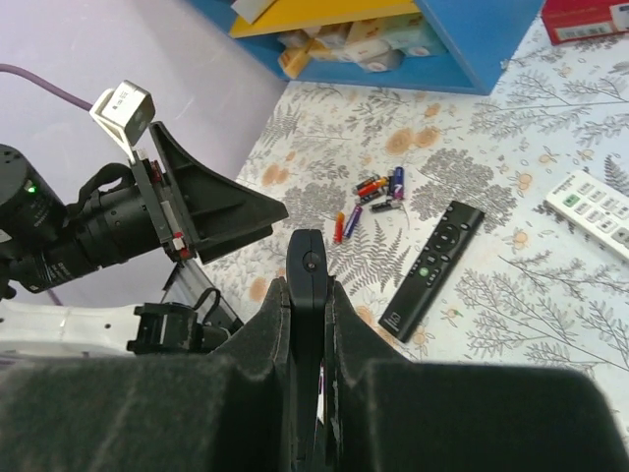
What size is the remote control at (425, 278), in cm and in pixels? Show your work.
True span ≈ 14.9 cm
Endpoints: (391, 334), (469, 206)
Apparent span = √((469 - 391)² + (334 - 206)²) = 150 px
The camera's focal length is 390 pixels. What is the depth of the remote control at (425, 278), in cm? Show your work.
Distance = focal length · true span / apparent span = 390 · 14.9 / 150 = 38.7 cm
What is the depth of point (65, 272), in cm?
29.5
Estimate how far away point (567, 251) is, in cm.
31.6
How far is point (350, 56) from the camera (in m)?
0.558
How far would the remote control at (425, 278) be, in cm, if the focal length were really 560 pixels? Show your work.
Distance = focal length · true span / apparent span = 560 · 14.9 / 150 = 55.6 cm
